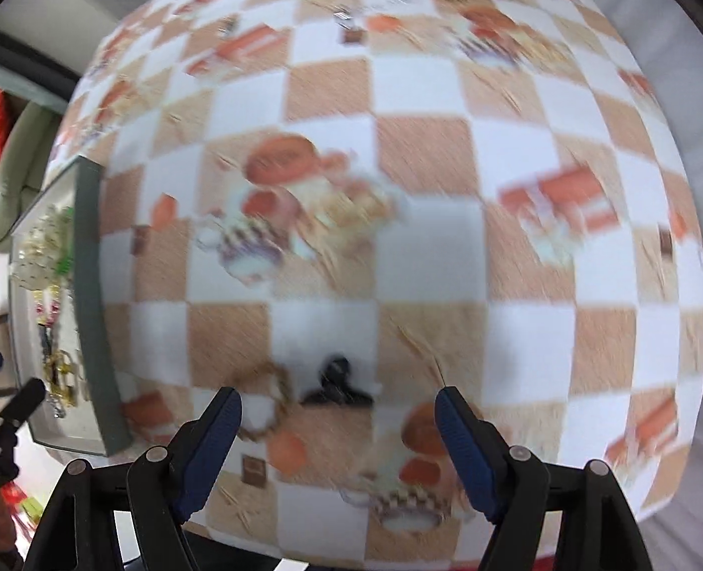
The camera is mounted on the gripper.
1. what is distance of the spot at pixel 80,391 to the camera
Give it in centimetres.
Somewhere near 20.9 centimetres.
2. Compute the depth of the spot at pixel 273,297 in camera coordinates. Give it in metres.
That's 0.190 metres.
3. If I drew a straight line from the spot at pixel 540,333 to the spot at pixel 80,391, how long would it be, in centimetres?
The distance is about 41.0 centimetres.
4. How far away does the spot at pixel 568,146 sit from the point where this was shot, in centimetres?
Close to 17.0 centimetres.
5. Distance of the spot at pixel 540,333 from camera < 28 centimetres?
yep
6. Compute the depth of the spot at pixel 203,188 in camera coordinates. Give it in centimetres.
Depth: 20.5 centimetres.
